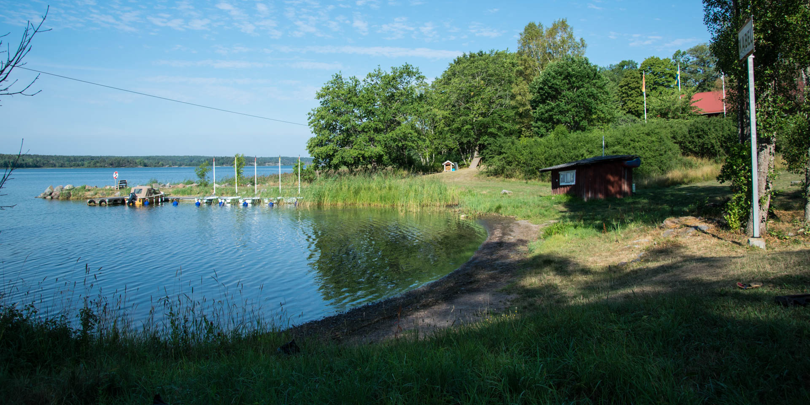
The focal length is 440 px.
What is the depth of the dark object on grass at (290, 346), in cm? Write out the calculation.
Edges: (278, 350), (295, 341)
Physical size ~ 26.5 cm
Size in pixels = sqrt((295 - 278)**2 + (350 - 341)**2) = 19 px
Distance from the camera = focal length * physical size / size in pixels = 440 * 26.5 / 19 = 613.7 cm
